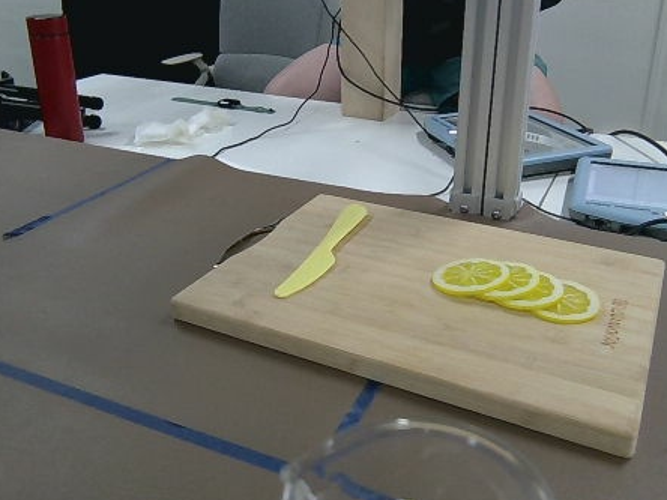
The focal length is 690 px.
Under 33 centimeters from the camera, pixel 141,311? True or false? false
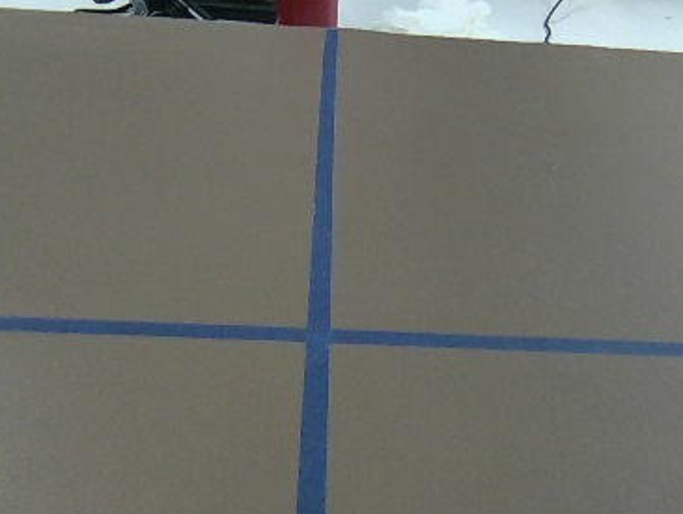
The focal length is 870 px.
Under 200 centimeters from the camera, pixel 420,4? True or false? true
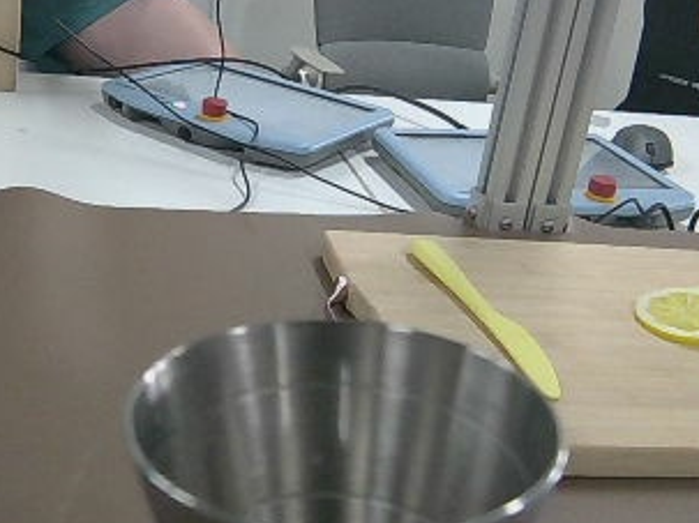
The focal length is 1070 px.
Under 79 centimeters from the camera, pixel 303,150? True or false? false
